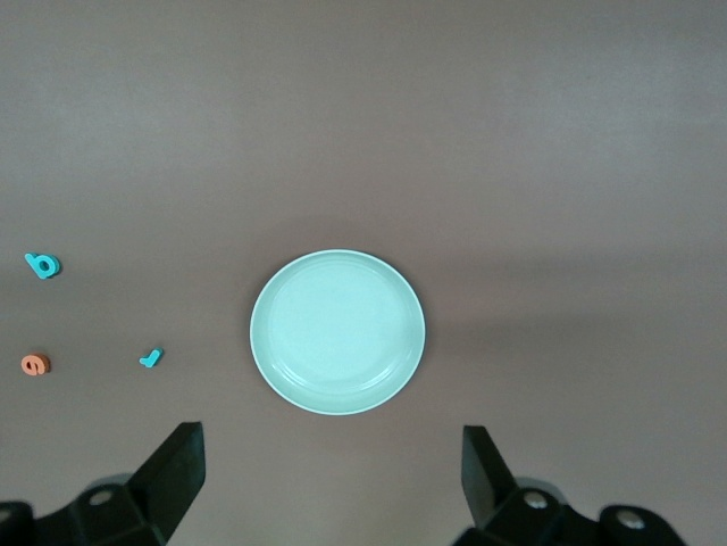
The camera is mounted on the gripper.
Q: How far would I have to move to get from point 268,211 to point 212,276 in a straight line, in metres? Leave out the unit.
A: 0.100
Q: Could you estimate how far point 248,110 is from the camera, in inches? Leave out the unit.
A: 18.3
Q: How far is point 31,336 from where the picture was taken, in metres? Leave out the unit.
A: 0.508
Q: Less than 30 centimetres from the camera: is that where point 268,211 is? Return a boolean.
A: false
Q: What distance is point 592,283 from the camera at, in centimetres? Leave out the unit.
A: 52.0
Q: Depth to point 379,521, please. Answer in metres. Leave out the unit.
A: 0.583
